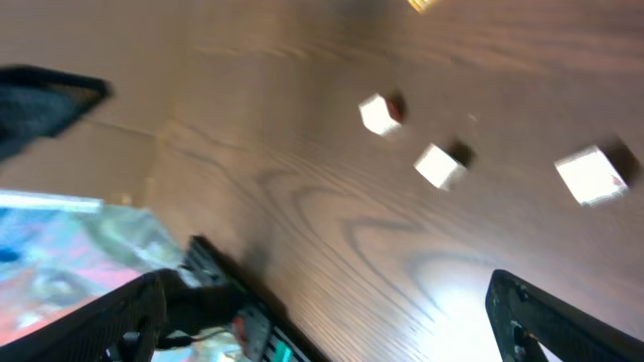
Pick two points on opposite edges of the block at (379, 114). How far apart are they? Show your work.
Physical span: about 4.5 cm
Opposite edges: (364, 124), (396, 105)
Span in pixels = sqrt((396 - 364)^2 + (124 - 105)^2) = 37 px
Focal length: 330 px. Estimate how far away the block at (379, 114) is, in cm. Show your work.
Distance = focal length * physical span / span in pixels = 330 * 4.5 / 37 = 40.1 cm
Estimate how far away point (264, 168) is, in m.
0.56
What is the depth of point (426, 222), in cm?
34.8
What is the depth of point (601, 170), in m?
0.23
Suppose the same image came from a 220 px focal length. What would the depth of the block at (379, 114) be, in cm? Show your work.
Distance = focal length * physical span / span in pixels = 220 * 4.5 / 37 = 26.8 cm
